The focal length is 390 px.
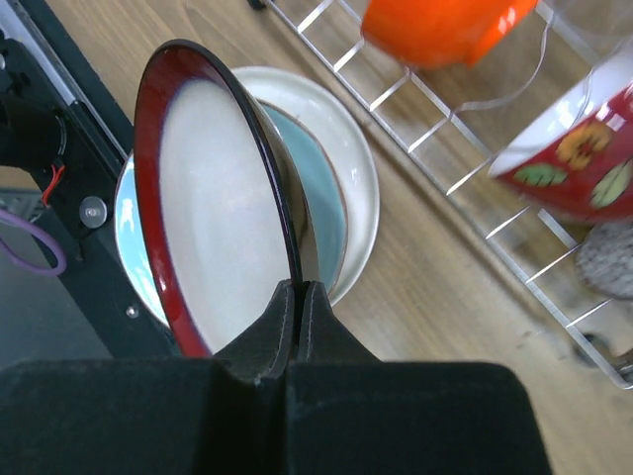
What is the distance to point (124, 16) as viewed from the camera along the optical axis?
35.3cm

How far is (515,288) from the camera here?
29.4 cm

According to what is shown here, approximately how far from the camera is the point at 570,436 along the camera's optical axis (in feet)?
0.959

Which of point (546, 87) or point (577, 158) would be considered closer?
point (577, 158)

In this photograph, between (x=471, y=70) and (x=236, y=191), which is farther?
(x=471, y=70)

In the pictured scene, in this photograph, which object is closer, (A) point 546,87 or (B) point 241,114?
(B) point 241,114

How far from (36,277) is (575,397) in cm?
50.1

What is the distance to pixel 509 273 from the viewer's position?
294 mm

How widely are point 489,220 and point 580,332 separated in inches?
4.18

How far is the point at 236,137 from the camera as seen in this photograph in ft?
0.607

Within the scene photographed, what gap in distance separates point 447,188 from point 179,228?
199mm

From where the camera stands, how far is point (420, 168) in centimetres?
30.2

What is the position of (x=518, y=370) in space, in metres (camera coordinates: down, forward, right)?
(0.101, 0.297, 0.154)

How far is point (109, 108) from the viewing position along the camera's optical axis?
1.189ft

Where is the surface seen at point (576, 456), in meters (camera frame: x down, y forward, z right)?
(0.165, 0.292, 0.195)

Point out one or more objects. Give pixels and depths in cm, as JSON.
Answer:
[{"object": "red-rimmed plate", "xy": [213, 213], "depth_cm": 21.9}, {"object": "stacked plates", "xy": [347, 168], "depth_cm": 28.7}]

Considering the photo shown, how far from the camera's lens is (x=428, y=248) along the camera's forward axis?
30.6 cm

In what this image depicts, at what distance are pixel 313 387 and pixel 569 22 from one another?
344 millimetres
